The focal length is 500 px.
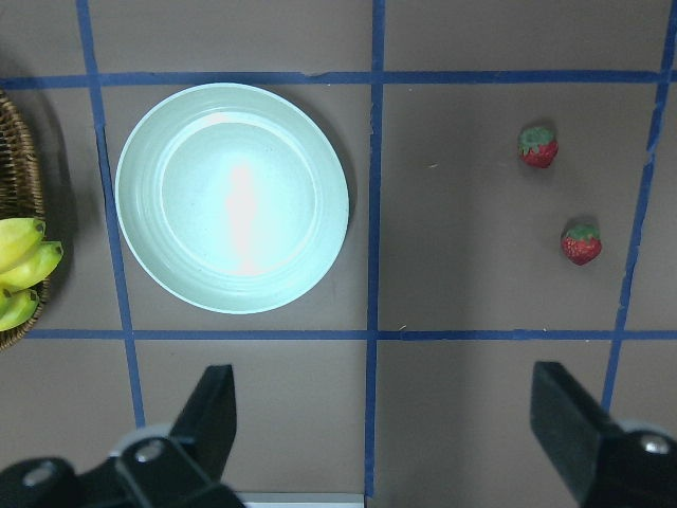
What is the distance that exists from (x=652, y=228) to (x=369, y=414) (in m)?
0.324

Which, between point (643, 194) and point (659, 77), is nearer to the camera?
point (659, 77)

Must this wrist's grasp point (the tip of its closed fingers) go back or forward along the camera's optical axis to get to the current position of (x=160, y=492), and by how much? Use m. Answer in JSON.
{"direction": "back", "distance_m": 0.075}

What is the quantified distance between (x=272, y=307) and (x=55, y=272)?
8.25 inches

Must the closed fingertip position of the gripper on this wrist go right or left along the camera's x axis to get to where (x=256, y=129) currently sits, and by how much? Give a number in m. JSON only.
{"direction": "left", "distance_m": 0.088}

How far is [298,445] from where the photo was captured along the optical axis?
20.63 inches

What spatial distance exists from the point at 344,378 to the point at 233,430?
366mm

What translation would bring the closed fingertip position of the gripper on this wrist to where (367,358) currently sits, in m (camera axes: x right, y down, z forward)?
(0.009, 0.066, 0.332)

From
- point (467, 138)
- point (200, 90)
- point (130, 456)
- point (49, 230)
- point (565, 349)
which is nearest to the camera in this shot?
point (130, 456)

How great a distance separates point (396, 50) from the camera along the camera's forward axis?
40.3 cm

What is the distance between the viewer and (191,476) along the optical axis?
88mm

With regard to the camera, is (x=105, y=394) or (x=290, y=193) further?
(x=105, y=394)

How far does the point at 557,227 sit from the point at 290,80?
0.269m

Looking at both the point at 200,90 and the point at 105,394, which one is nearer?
the point at 200,90

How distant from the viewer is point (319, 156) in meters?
0.416

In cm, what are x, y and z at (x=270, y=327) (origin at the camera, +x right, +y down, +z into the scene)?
(-7.5, 7.3, 48.2)

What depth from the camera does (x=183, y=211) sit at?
44.0cm

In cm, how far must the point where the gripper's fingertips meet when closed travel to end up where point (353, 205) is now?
29.5

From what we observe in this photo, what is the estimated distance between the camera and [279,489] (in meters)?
0.543

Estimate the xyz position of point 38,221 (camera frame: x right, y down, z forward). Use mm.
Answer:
(-233, -23, 373)

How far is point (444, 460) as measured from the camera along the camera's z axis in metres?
0.529

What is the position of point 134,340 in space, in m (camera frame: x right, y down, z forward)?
(-0.209, 0.086, 0.487)

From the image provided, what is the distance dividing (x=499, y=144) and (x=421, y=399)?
0.860 ft

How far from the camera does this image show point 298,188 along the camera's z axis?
433 mm

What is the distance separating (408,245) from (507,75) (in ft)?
0.541

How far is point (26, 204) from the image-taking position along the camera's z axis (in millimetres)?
423

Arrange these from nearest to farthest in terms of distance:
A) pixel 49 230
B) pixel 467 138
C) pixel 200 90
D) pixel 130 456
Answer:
1. pixel 130 456
2. pixel 200 90
3. pixel 467 138
4. pixel 49 230
